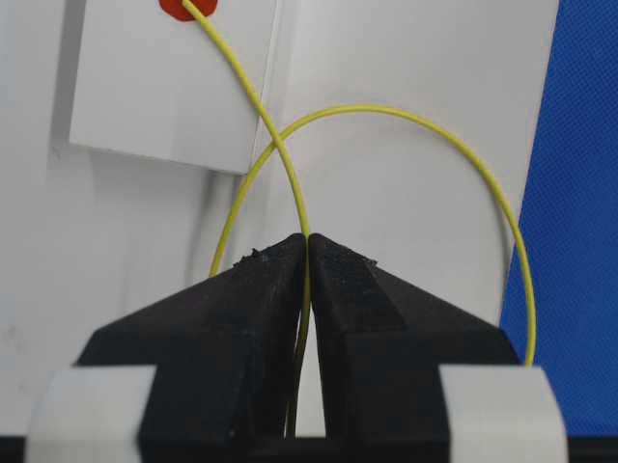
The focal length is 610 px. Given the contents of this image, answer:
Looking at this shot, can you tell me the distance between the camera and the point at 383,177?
0.20 m

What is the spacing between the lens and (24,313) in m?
0.20

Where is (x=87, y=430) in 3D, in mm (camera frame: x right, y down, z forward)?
(-21, 21, 62)

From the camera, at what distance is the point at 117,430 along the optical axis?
0.06 m

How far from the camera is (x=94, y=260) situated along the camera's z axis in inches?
7.88

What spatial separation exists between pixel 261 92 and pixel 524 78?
8.7 centimetres

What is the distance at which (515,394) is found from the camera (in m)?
0.07

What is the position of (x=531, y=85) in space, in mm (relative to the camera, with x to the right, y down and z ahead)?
(76, -46, 200)

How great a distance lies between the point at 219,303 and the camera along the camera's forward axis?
0.09 meters

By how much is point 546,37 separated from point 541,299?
0.09 meters

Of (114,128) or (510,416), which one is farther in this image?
(114,128)

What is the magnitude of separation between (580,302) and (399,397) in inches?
6.65

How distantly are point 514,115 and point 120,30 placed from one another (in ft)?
0.41

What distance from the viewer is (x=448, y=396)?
67mm

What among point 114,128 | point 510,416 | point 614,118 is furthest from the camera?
point 614,118

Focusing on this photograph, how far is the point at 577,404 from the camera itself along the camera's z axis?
21.5 centimetres

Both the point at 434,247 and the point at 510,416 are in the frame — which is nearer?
the point at 510,416

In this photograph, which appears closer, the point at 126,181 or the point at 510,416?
the point at 510,416

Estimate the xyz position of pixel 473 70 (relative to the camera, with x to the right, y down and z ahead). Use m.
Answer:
(0.057, -0.051, 0.199)

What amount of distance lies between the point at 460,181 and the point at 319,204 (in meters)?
0.05

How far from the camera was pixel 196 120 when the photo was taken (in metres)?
0.18

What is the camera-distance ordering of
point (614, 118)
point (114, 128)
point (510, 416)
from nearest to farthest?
1. point (510, 416)
2. point (114, 128)
3. point (614, 118)

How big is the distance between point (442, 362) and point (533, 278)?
0.15 m
